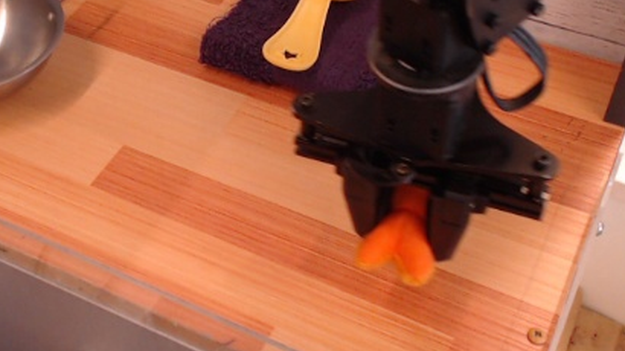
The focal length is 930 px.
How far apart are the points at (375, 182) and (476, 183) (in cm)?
4.0
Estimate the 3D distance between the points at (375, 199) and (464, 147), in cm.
4.9
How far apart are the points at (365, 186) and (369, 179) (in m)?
0.006
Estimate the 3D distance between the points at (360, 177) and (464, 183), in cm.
4.0
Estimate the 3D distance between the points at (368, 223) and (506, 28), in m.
0.121
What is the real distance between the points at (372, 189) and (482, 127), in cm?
5.0
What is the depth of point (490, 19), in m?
0.288
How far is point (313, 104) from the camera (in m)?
0.367
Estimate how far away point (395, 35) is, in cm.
31.0
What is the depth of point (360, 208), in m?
0.383
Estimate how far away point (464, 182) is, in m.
0.354
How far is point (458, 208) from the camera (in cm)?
35.6
